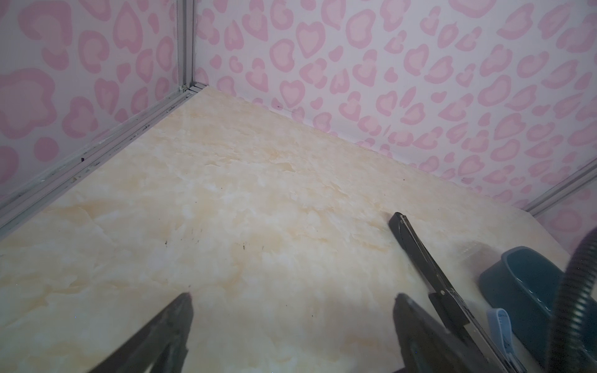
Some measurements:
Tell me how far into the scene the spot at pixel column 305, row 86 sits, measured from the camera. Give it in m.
about 0.588 m
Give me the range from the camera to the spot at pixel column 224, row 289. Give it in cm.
about 24.3 cm
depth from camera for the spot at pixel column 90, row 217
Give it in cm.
about 24.8 cm
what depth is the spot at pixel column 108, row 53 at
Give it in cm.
about 35.8 cm
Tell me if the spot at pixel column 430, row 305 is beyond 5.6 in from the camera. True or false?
true
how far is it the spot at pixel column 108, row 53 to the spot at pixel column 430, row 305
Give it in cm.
about 65.6 cm
